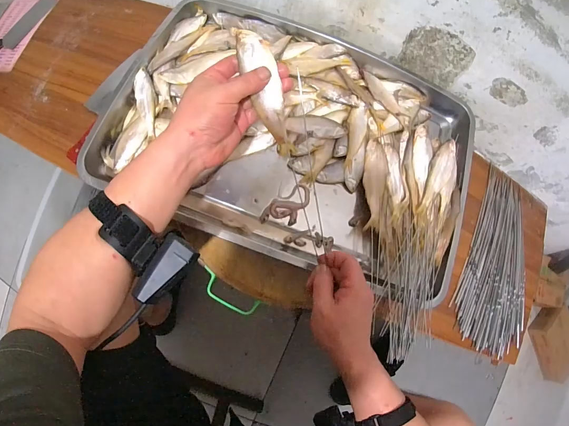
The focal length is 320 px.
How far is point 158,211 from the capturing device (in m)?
0.28

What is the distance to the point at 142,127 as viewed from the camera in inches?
18.08

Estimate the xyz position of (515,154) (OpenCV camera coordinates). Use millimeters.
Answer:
(519, -139, 587)

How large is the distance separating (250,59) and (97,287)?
0.26 metres

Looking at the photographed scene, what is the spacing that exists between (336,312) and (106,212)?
0.827ft

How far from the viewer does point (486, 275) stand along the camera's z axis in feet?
1.88

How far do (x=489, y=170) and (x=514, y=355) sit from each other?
17.52 inches

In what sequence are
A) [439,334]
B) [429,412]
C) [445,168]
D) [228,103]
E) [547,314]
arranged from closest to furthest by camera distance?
[228,103]
[429,412]
[445,168]
[439,334]
[547,314]

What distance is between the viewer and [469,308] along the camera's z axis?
21.93 inches

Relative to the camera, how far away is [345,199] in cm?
51.0

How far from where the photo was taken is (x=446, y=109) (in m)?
0.56

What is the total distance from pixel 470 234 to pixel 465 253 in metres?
0.05

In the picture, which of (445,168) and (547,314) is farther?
(547,314)

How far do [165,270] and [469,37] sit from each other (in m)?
0.54

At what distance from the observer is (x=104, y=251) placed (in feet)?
0.81

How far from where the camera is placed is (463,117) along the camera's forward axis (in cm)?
52.7

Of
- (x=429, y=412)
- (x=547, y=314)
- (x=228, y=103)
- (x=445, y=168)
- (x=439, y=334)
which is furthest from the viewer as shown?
(x=547, y=314)

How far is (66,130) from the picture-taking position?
51.6cm

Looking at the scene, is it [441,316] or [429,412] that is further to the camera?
[441,316]

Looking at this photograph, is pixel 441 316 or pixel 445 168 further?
pixel 441 316

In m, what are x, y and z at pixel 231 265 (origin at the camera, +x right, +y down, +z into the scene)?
(-0.076, 0.074, 0.451)

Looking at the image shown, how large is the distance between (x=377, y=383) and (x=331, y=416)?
8.6cm

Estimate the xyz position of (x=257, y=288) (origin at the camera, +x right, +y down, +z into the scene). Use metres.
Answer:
(-0.039, 0.108, 0.454)
